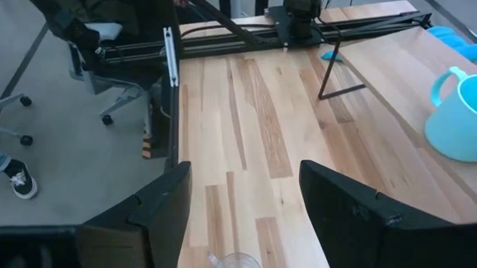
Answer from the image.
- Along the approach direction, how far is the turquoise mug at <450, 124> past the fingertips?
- 21.2 cm.
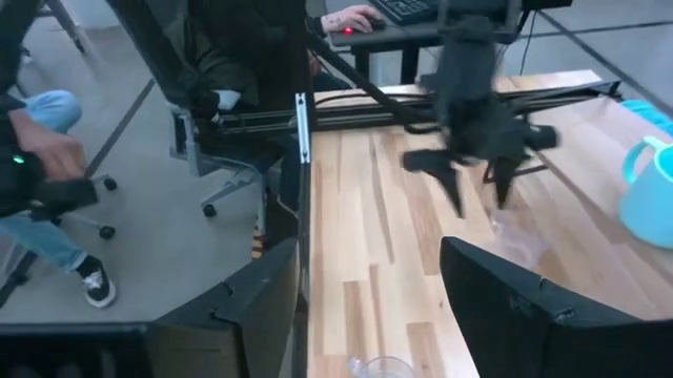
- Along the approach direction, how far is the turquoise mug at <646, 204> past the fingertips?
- 24.0 cm.
